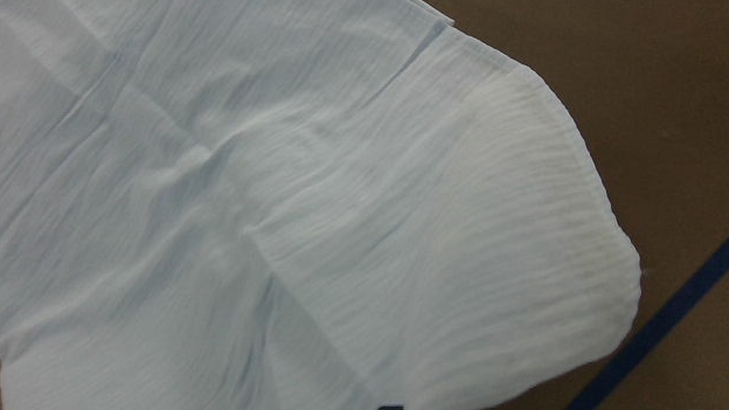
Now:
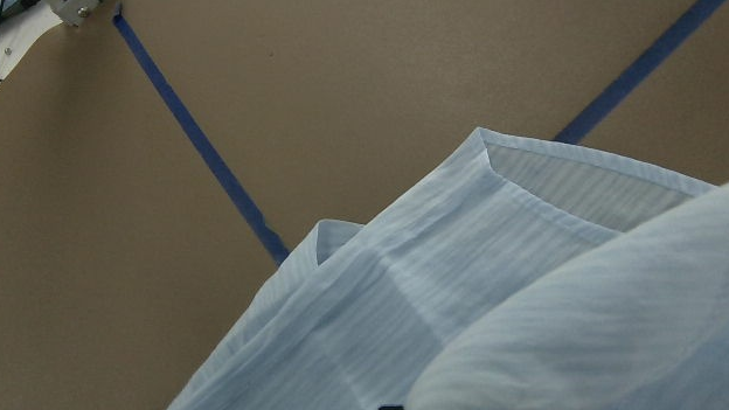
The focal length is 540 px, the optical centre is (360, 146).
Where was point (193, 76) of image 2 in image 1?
out of view
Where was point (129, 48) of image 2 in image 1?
out of view
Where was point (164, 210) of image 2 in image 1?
out of view
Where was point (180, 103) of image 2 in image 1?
out of view
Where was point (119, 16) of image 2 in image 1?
out of view
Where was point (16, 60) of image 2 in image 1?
out of view
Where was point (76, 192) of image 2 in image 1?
out of view
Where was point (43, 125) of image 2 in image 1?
out of view
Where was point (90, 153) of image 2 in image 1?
out of view
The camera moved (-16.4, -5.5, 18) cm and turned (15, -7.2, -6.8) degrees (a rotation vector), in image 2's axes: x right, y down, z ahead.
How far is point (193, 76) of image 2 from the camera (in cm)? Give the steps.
Match in image 1: out of view, so can't triangulate
Estimated depth ≈ 38.9 cm
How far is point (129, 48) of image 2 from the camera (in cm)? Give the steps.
Match in image 1: out of view, so can't triangulate
Estimated depth ≈ 43.4 cm
